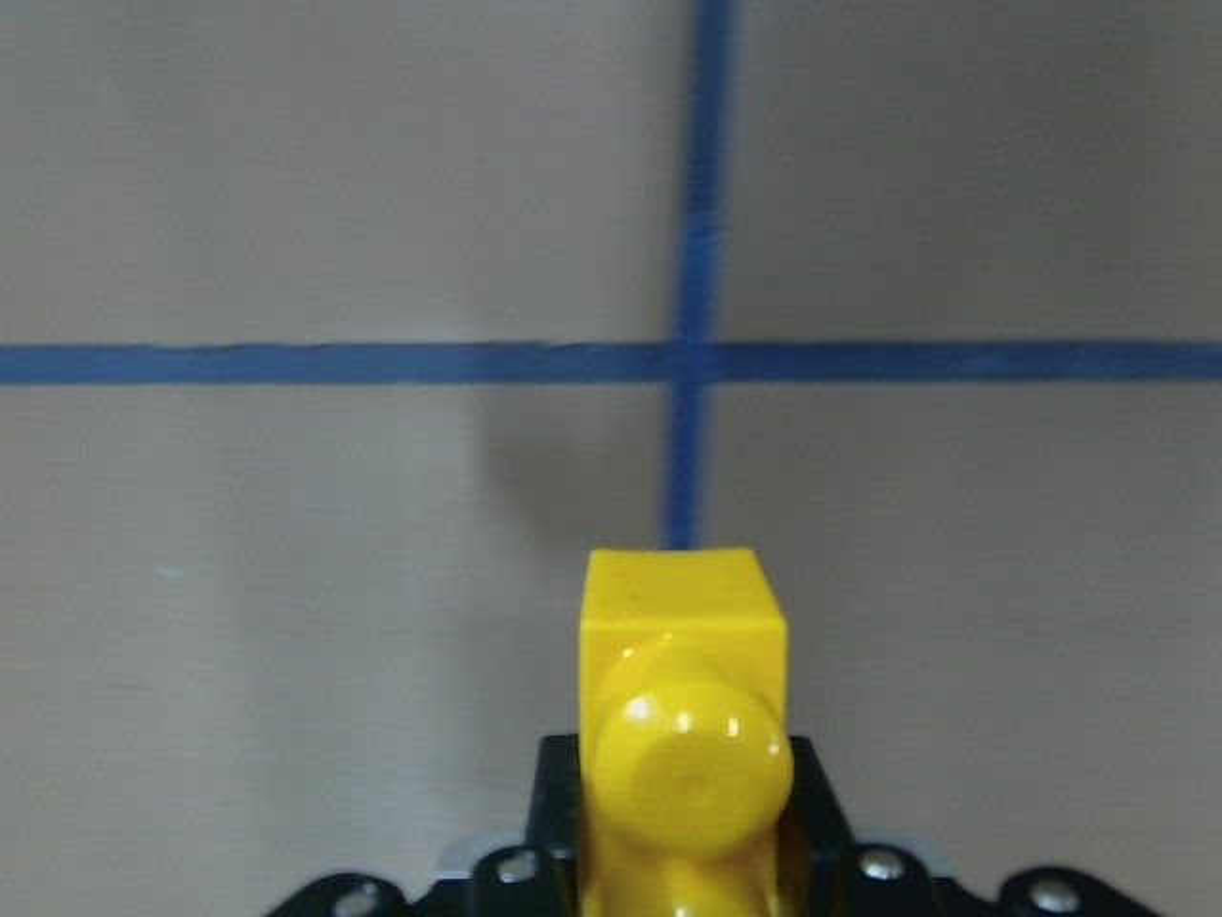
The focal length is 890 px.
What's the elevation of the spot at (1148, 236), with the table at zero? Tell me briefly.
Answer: Measured up from the table, the spot at (1148, 236) is at 0.0 centimeters.
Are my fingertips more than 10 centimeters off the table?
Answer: no
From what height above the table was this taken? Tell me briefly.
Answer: The camera is 20.8 centimeters above the table.
